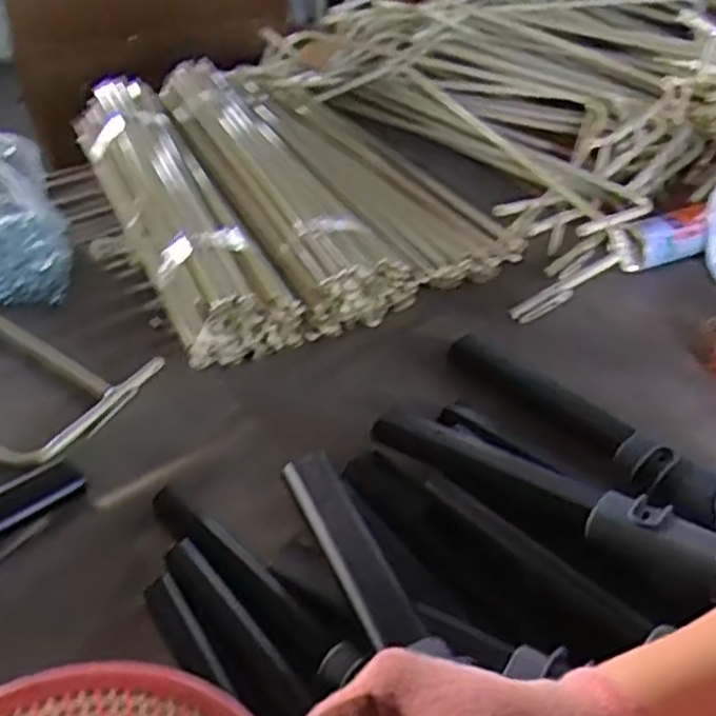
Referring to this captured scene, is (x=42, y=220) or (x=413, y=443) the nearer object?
(x=413, y=443)

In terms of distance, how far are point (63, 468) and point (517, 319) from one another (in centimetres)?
57.5

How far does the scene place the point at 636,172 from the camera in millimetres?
1158

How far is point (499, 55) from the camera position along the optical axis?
4.671ft

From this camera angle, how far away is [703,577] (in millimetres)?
577

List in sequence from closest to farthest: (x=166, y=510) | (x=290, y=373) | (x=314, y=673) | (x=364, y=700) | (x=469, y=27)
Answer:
(x=364, y=700) → (x=314, y=673) → (x=166, y=510) → (x=290, y=373) → (x=469, y=27)

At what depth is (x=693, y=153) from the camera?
1187 mm

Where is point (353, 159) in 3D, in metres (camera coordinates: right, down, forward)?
(-0.007, -0.312, 1.180)

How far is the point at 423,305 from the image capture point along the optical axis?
982mm

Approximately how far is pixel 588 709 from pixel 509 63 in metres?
1.314

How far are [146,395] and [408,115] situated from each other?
0.745 metres

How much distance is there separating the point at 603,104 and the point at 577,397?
0.638 metres

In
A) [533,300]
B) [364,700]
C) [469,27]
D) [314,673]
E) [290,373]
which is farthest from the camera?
[469,27]

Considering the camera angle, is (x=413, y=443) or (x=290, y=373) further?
(x=290, y=373)

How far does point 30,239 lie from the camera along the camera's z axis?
103.1cm

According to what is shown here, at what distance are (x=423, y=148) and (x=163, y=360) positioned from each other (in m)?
0.629

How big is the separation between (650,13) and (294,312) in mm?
992

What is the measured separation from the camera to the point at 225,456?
0.758 m

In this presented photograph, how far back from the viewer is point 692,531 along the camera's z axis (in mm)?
616

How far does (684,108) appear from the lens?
3.883 feet

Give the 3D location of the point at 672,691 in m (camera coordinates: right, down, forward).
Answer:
(0.119, 0.126, 0.284)

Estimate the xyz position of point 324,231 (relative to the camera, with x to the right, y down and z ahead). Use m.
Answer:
(-0.042, -0.162, 0.959)

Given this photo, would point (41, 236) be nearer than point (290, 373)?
No
